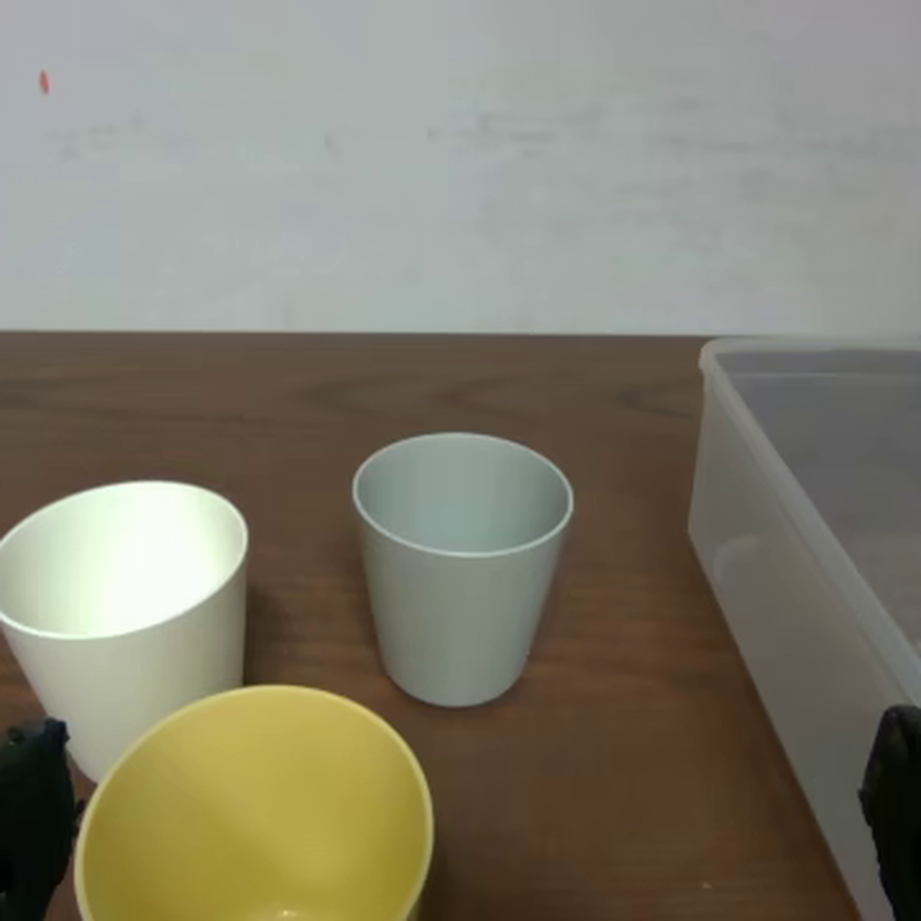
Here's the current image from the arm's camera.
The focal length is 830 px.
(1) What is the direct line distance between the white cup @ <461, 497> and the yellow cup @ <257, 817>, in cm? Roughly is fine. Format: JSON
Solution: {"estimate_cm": 14}
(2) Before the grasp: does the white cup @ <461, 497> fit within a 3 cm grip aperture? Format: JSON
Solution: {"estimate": false}
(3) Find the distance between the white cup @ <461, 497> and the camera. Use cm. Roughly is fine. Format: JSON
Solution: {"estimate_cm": 33}
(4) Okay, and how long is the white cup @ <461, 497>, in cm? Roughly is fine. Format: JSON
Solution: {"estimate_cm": 10}
